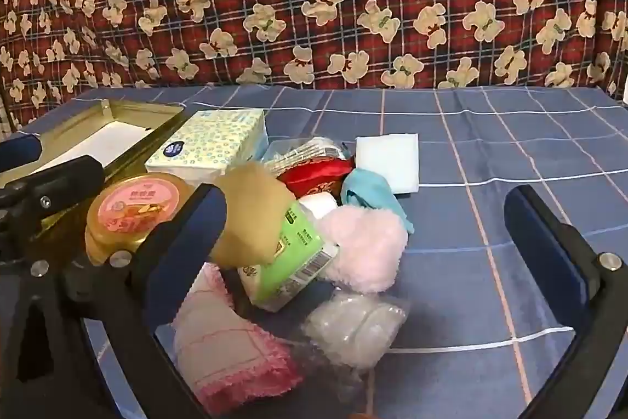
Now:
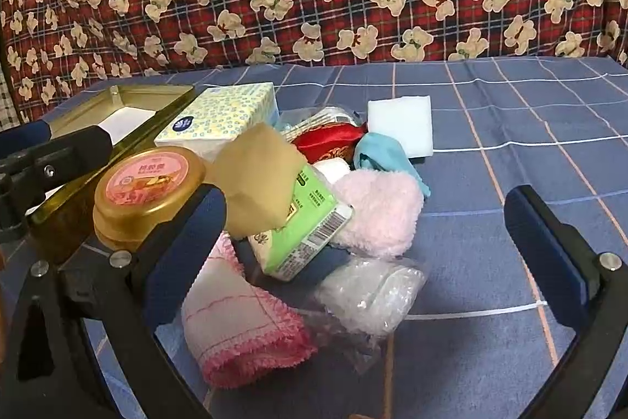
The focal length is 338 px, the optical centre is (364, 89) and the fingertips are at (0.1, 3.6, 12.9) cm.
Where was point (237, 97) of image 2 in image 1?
[227, 124]
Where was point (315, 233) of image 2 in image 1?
[302, 270]
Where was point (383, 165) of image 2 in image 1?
[370, 202]
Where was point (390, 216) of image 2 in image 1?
[375, 254]
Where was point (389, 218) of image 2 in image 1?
[373, 255]
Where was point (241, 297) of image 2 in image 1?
[231, 331]
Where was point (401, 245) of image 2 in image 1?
[385, 282]
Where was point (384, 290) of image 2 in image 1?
[367, 326]
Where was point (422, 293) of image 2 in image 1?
[403, 329]
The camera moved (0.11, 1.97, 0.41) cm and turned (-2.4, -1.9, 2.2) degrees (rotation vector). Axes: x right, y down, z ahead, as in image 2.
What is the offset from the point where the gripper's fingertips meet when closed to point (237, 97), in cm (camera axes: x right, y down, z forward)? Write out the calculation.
Same point in image 1: (227, 124)
Lens distortion: too large to triangulate
Depth: about 34.2 cm
Right of the camera: about -13.6 cm
Down from the camera: about 0.9 cm
From the fingertips = (right, down, depth) - fingertips = (-13.6, 0.9, 34.2) - (0.1, 3.6, 12.9) = (-13.7, -2.7, 21.3) cm
If I closed now, would that point be between the fingertips? no
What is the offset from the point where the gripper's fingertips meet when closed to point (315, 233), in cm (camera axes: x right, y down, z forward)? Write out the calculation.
Same point in image 1: (302, 270)
Lens distortion: too large to triangulate
Depth: about 18.9 cm
Right of the camera: about -3.0 cm
Down from the camera: about 8.7 cm
From the fingertips = (right, down, depth) - fingertips = (-3.0, 8.7, 18.9) - (0.1, 3.6, 12.9) = (-3.1, 5.1, 6.0) cm
If I closed now, would that point be between the fingertips? no
